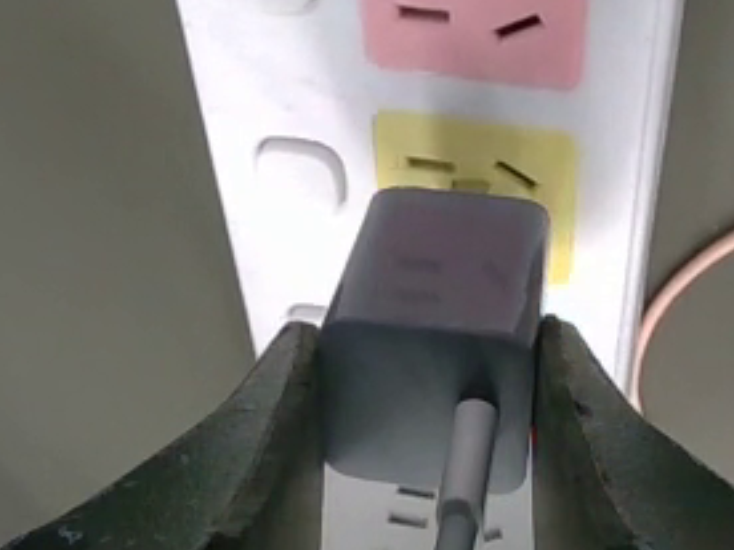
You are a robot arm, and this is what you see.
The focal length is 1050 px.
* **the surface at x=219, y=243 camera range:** 249 millimeters.
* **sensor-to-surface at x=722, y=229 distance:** 201 millimeters.
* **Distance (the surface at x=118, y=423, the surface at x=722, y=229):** 195 millimeters.
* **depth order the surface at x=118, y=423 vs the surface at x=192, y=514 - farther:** The surface at x=118, y=423.
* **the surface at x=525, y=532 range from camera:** 188 millimeters.
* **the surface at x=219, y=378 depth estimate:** 289 millimeters.
